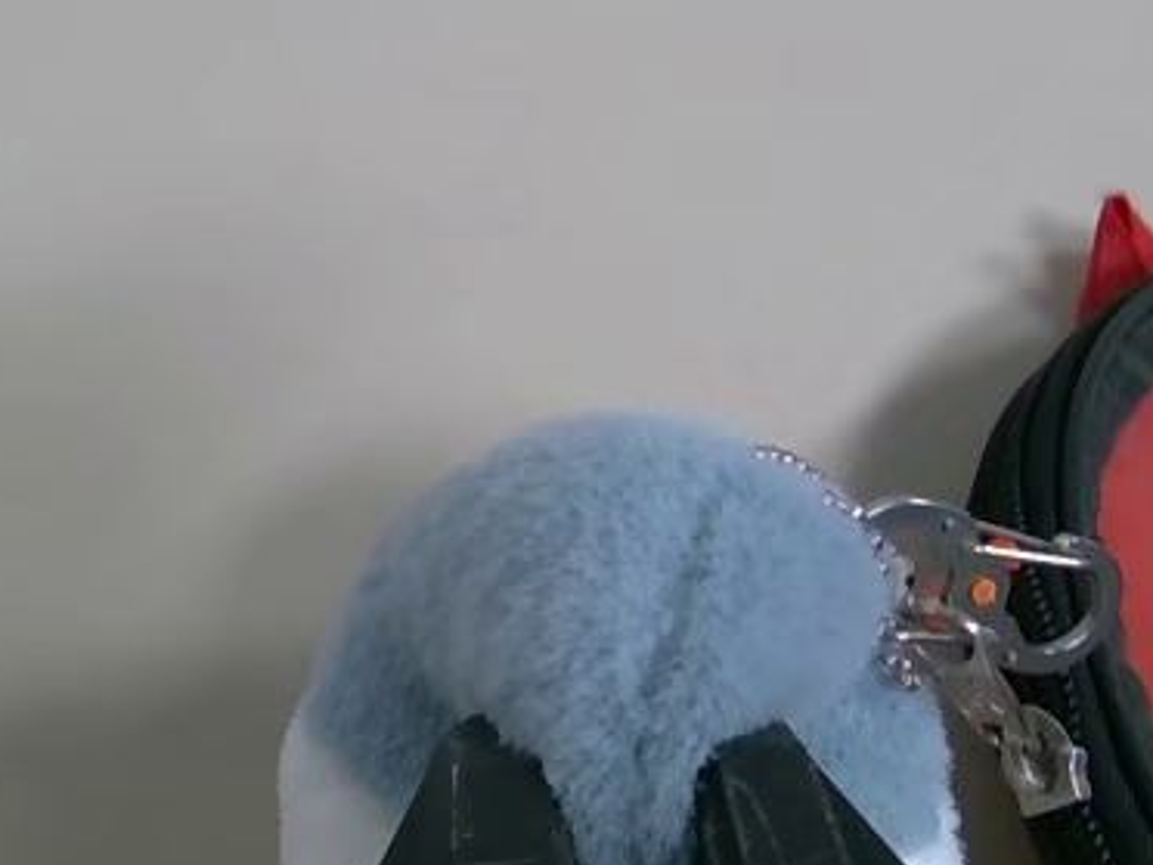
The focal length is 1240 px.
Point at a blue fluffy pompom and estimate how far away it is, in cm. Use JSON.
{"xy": [615, 621], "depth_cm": 8.4}
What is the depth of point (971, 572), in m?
0.14
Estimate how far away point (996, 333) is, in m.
0.19
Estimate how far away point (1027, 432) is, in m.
0.16
